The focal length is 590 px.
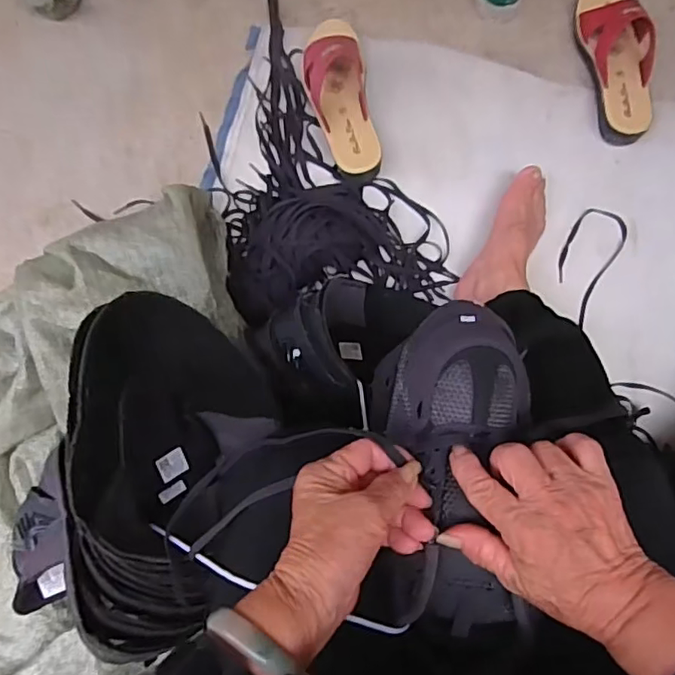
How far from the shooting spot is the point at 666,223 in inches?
31.46

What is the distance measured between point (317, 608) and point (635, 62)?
853 mm

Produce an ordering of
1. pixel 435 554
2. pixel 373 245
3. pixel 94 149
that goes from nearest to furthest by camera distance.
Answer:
pixel 435 554
pixel 373 245
pixel 94 149

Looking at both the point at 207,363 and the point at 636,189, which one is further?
the point at 636,189

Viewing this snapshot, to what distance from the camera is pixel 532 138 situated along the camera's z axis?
834 millimetres

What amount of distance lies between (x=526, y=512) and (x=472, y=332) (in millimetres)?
134

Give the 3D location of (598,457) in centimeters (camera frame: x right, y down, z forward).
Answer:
(16.0, 7.4, 33.9)

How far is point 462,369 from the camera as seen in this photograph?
0.392 metres

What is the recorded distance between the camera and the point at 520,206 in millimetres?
746

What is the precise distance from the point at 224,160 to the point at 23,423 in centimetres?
42.8

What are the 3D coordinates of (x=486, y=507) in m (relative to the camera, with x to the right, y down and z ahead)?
(0.090, 0.102, 0.334)

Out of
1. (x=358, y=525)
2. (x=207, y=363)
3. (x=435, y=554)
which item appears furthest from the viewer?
(x=207, y=363)

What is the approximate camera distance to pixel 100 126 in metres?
0.887

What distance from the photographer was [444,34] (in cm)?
89.0

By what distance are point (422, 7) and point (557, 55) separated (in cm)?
20.9

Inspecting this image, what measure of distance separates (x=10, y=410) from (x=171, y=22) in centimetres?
59.8

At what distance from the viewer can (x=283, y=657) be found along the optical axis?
27.6 cm

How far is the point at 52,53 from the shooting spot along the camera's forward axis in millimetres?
914

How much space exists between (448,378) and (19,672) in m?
0.591

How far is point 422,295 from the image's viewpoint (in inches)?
30.75

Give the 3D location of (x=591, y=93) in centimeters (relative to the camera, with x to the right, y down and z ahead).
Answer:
(36.1, -33.9, 83.0)

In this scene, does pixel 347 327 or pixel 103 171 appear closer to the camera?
pixel 347 327

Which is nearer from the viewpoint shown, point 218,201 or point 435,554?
point 435,554
